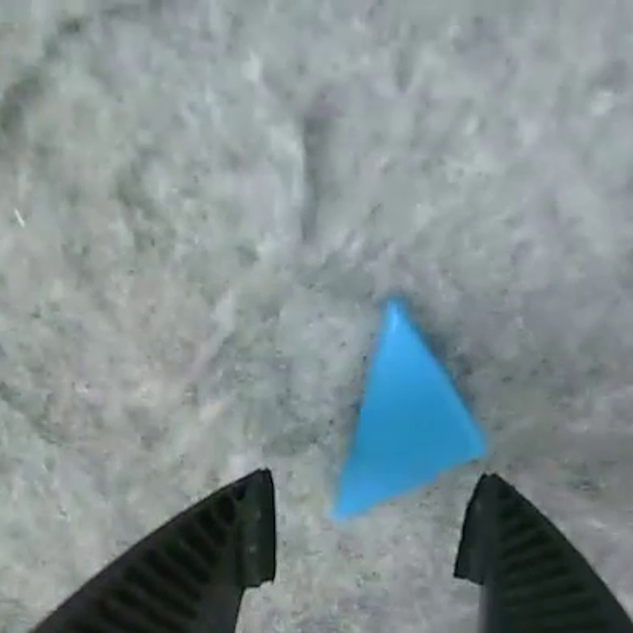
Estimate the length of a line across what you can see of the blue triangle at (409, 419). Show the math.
Actual size ~ 2.4 cm
Edges: (361, 407), (482, 437)
Size in pixels = sqrt((482 - 361)**2 + (437 - 407)**2) = 125 px
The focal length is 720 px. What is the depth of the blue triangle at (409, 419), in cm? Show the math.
Distance from the camera = focal length * actual size / size in pixels = 720 * 2.4 / 125 = 13.8 cm
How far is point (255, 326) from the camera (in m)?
0.132
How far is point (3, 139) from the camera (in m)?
0.118
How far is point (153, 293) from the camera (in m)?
0.130
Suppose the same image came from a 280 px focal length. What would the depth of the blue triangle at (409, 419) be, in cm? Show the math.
Distance from the camera = focal length * actual size / size in pixels = 280 * 2.4 / 125 = 5.4 cm
